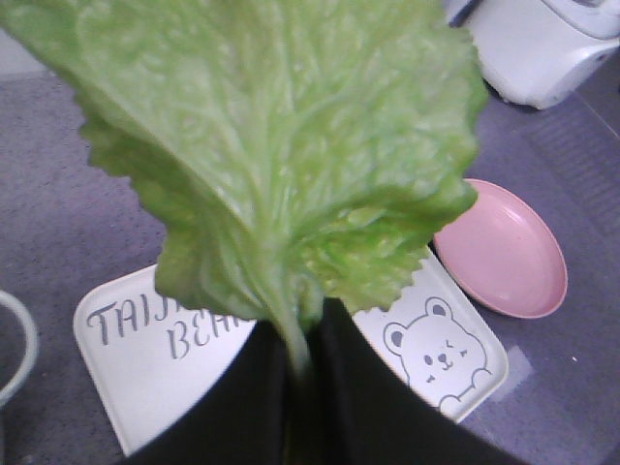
the lettuce leaf at (282, 165) observed depth (mm): 102
the surface at (180, 223) observed depth (mm): 111
the surface at (516, 16) observed depth (mm): 763
the surface at (485, 294) observed depth (mm): 580
the surface at (378, 122) observed depth (mm): 108
the surface at (611, 320) observed depth (mm): 647
the surface at (311, 89) camera range (mm): 102
